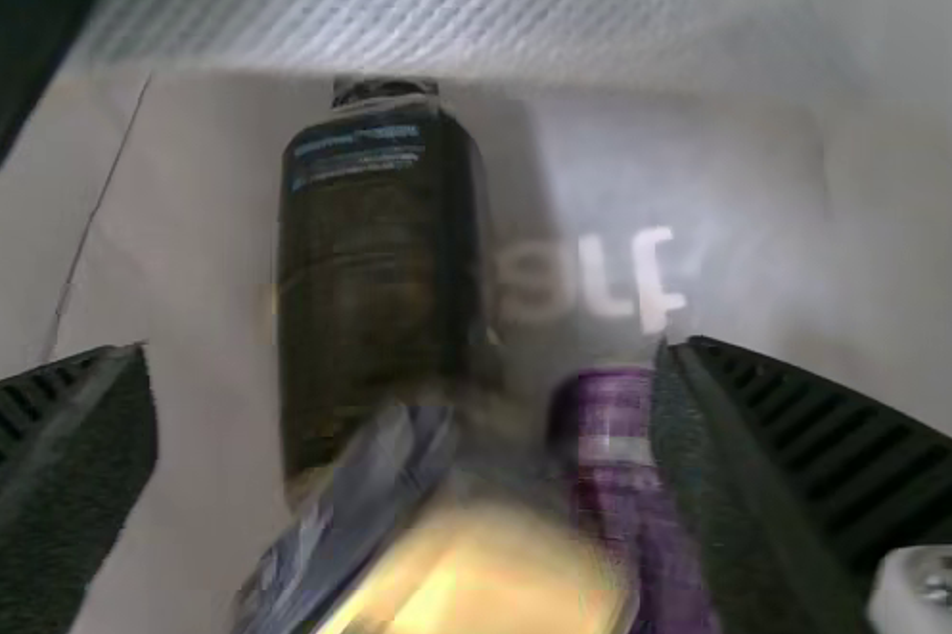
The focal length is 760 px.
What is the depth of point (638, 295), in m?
0.260
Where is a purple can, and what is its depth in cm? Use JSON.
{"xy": [656, 621], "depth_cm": 16.2}
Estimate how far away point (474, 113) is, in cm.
31.0
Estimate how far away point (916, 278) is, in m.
0.246
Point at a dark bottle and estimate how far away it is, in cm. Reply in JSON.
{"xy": [380, 276], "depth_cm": 21.2}
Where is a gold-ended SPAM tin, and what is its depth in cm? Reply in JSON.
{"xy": [447, 621], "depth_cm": 13.8}
